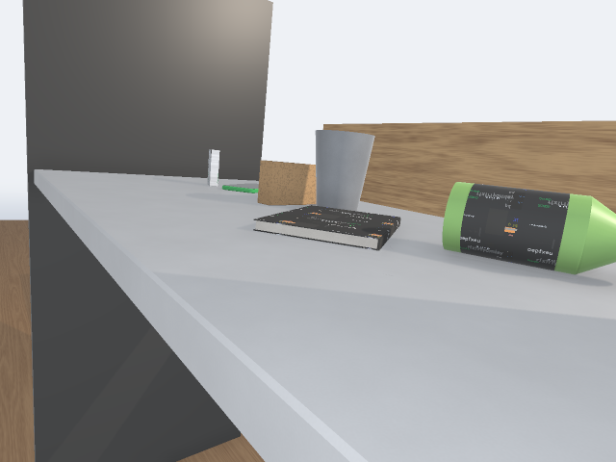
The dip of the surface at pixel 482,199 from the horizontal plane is 51 degrees.
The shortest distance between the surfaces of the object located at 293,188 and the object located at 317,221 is 6.9 centimeters.
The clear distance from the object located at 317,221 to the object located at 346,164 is 2.0 centimeters.
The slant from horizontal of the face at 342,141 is 84 degrees.
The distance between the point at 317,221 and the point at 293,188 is 21.7 centimeters.
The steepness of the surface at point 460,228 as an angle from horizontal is 78 degrees.
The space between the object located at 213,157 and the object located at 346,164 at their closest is 27.2 centimeters.
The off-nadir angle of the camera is 80 degrees.
